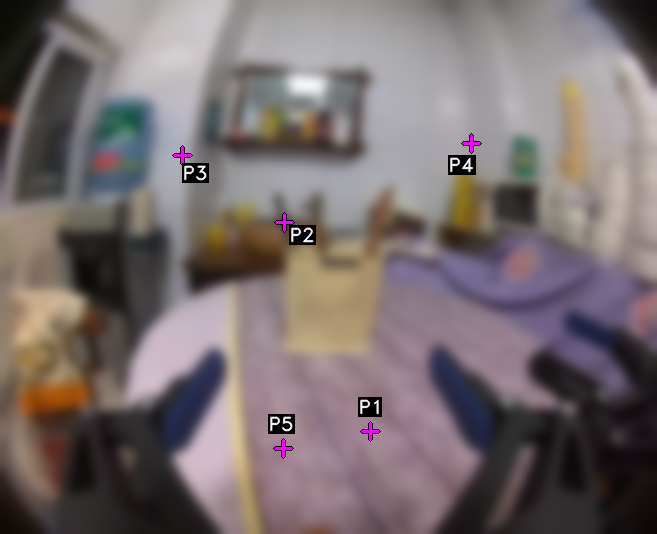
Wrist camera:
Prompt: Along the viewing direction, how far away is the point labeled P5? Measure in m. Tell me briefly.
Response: Measured from the camera, the point labeled P5 is 0.200 m away.

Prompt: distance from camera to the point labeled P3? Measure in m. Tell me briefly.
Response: Looking through the camera, the point labeled P3 is about 0.823 m away.

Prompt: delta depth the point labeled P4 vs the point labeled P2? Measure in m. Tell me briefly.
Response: Depth-wise, the point labeled P4 exceeds the point labeled P2 by 0.893 m.

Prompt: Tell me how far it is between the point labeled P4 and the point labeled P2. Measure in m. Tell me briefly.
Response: Between the point labeled P4 and the point labeled P2, the distance is 1.536 m.

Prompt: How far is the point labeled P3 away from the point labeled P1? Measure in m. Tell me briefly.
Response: Straight-line distance, the point labeled P3 to the point labeled P1: 1.101 m.

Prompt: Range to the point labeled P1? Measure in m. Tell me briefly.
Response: Seen from the camera, the point labeled P1 lies at a depth of 0.228 m.

